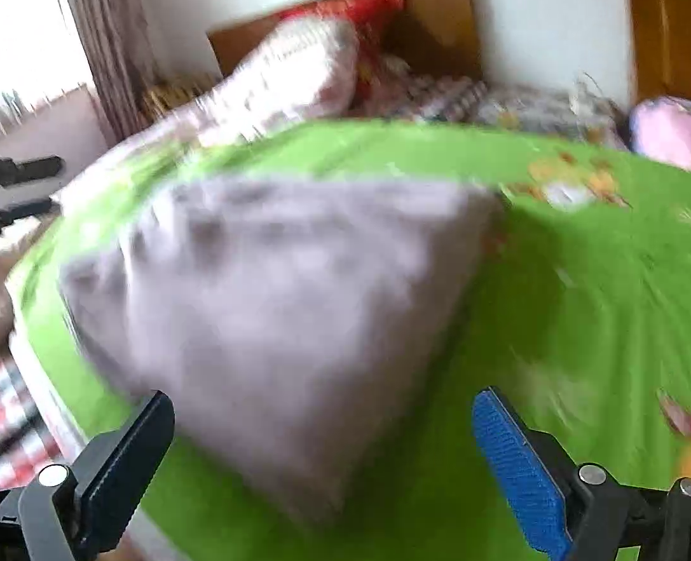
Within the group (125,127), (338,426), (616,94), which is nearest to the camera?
(338,426)

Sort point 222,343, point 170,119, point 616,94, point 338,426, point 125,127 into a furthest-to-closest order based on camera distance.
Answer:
point 125,127 > point 170,119 > point 616,94 > point 222,343 > point 338,426

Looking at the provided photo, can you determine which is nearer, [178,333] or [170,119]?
[178,333]

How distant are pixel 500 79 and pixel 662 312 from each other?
4.764 ft

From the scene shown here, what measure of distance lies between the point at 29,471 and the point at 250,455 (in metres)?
0.541

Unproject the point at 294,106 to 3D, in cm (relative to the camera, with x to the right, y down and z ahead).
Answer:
(-15.4, -54.0, 113.0)

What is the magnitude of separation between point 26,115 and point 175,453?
2430 millimetres

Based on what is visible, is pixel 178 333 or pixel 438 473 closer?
pixel 438 473

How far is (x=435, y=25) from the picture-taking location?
1.292m

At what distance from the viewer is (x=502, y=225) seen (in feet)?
1.030

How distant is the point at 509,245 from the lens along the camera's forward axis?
0.296m

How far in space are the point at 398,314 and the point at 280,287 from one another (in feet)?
0.239

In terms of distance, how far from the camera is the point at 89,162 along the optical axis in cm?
193.6

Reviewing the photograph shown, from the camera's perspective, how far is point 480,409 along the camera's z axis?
10.9cm

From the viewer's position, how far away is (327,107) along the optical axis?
111.8 cm

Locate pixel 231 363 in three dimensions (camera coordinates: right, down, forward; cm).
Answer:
(-6.0, 4.3, 19.8)

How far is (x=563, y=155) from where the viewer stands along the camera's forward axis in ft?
1.326

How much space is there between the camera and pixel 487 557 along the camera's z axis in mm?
139

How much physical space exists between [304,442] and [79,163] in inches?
96.40

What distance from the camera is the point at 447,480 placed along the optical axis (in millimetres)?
174

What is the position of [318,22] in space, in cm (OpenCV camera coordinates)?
(-8.5, -95.5, 122.8)

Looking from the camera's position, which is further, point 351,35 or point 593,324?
point 351,35

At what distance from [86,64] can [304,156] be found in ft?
7.184
